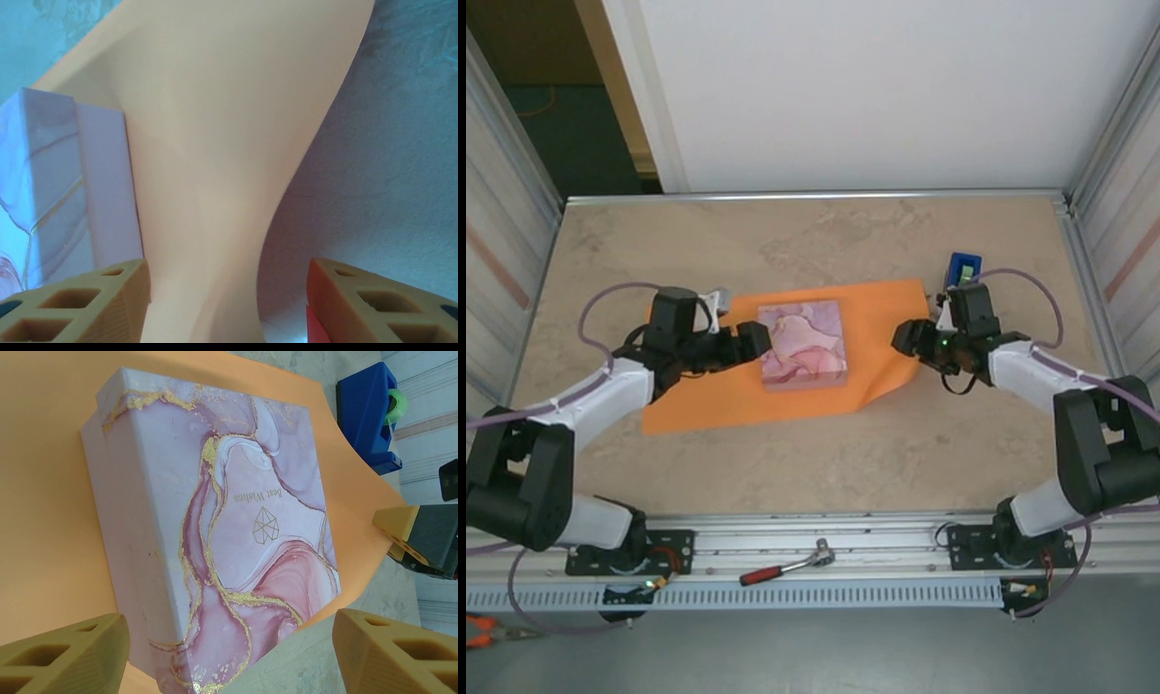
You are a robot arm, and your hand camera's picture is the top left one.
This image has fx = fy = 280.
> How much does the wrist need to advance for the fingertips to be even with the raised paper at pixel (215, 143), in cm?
8.6 centimeters in the pointing direction.
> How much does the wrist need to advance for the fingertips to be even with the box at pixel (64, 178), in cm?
7.8 centimeters in the pointing direction.
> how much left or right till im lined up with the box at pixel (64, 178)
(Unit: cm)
Maybe 9.9 centimeters to the left.
